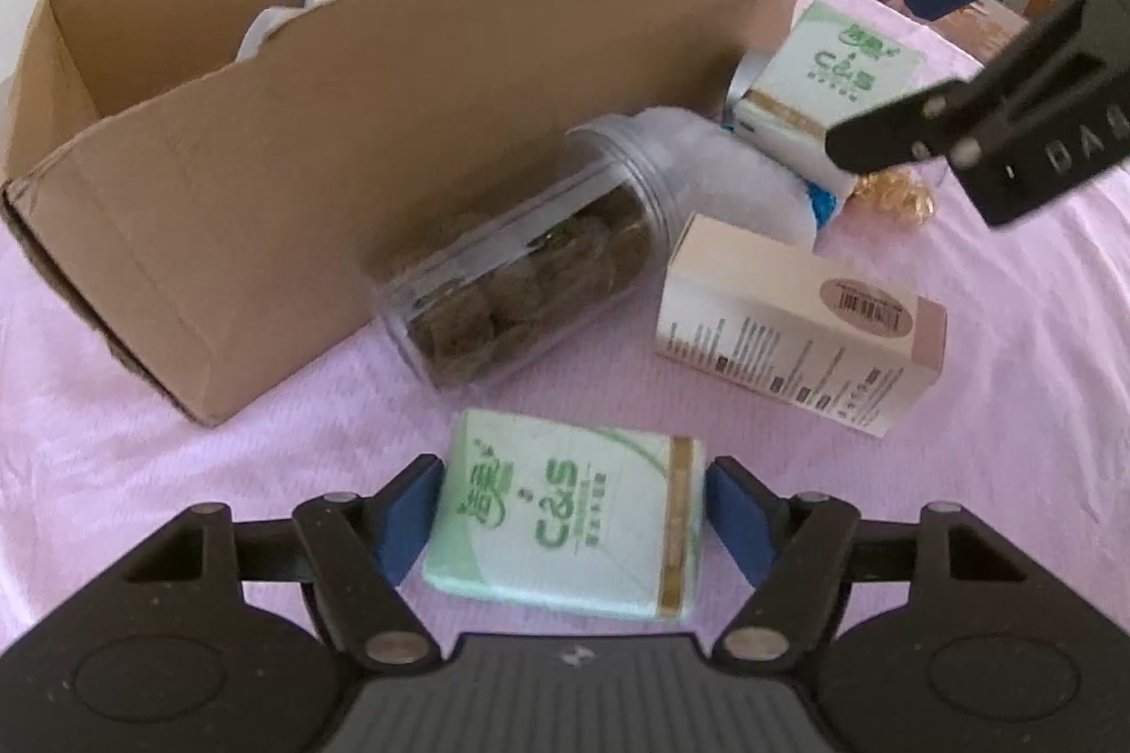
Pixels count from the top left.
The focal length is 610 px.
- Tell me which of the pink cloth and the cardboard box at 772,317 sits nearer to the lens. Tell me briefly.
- the cardboard box
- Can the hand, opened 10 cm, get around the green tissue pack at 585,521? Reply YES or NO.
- YES
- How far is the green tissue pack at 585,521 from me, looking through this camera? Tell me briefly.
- The depth is 13.0 cm.
